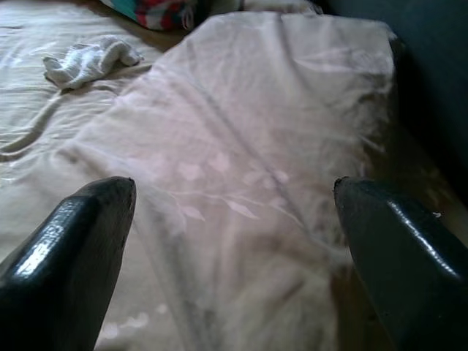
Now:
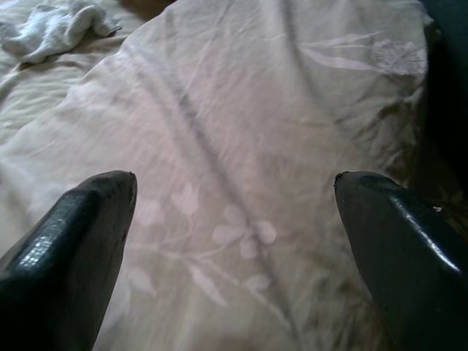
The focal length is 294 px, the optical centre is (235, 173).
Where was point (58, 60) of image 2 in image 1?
[93, 85]
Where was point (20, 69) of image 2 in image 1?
[61, 94]
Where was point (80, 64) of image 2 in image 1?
[111, 88]
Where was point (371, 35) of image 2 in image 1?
[349, 48]
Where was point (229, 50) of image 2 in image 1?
[240, 64]
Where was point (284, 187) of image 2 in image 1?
[291, 149]
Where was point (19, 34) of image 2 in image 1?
[61, 66]
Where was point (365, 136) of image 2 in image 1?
[349, 114]
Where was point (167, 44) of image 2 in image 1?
[190, 63]
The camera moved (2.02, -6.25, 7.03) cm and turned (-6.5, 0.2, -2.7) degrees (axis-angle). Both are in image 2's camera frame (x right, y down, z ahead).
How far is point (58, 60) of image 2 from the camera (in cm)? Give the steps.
In image 1: (93, 85)
Lens distortion: small
Corrected for the turn = (93, 85) rotated by (6.5, -0.2, 2.7) degrees = (91, 40)
Parallax in x = 91 - 58 = 33 px
Pixels from centre = 91 - 235 = -144 px
Depth = (focal length * move right - pixels from centre * move ahead) / parallax = (294 * 2.02 - (-144) * 7.03) / 33 = (593.88 - (-1012.32)) / 33 = 1606.2 / 33 = 48.7 cm
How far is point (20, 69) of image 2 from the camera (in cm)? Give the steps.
In image 1: (61, 94)
Lens distortion: small
Corrected for the turn = (61, 94) rotated by (6.5, -0.2, 2.7) degrees = (58, 48)
Parallax in x = 58 - 20 = 38 px
Pixels from centre = 58 - 235 = -177 px
Depth = (focal length * move right - pixels from centre * move ahead) / parallax = (294 * 2.02 - (-177) * 7.03) / 38 = (593.88 - (-1244.31)) / 38 = 1838.19 / 38 = 48.4 cm
